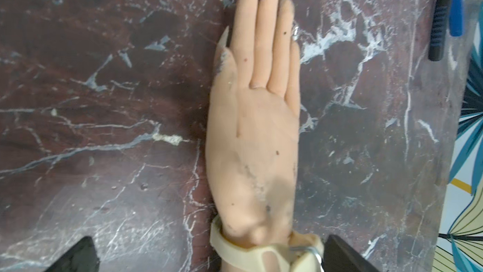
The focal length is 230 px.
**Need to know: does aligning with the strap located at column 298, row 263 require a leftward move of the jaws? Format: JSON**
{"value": false}

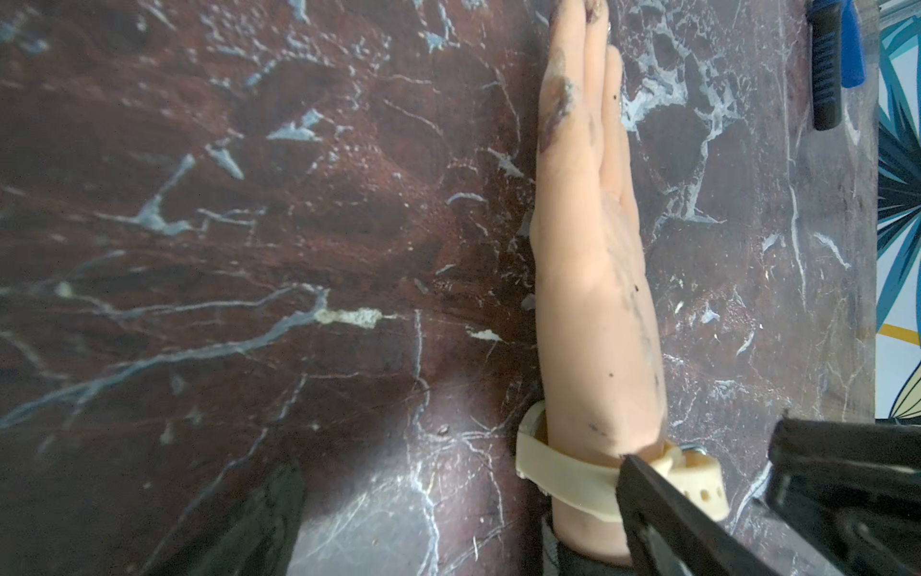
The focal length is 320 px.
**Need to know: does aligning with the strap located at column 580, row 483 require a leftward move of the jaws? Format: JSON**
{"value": false}

